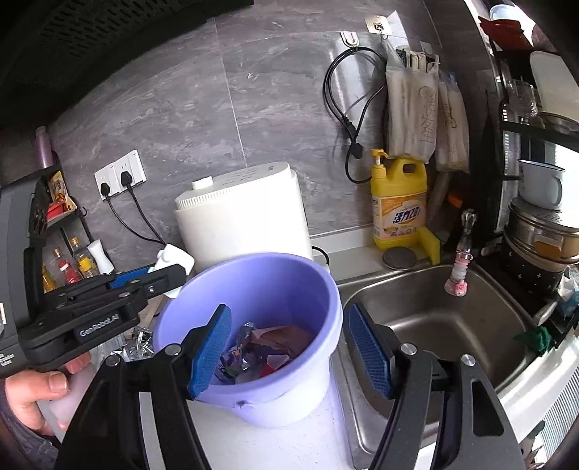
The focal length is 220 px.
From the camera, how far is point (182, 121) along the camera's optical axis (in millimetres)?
404

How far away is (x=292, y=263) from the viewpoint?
26.7 centimetres

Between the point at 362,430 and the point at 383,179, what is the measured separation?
45.5 centimetres

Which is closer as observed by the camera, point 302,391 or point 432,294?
point 302,391

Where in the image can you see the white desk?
[290, 445]

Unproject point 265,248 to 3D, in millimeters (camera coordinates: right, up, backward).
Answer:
(-34, 0, -305)

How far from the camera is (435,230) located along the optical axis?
0.508 metres

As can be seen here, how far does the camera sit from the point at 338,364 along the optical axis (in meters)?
0.291

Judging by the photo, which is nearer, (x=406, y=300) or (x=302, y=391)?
(x=302, y=391)

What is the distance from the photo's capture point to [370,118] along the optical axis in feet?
1.392

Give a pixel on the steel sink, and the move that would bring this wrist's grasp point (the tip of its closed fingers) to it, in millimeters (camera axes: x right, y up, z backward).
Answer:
(434, 325), offset (362, -159, -316)

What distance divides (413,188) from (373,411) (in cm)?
44.4

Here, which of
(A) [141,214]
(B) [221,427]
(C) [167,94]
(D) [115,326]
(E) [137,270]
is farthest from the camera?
(A) [141,214]

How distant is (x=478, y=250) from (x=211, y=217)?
53.5 centimetres

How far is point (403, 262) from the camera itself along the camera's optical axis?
1.483 feet

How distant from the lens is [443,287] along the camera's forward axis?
43.4 cm

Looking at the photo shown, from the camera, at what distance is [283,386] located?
13.1 cm

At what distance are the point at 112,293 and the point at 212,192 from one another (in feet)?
0.648

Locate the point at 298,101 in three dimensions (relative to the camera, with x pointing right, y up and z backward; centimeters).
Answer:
(1.8, 32.0, -40.8)
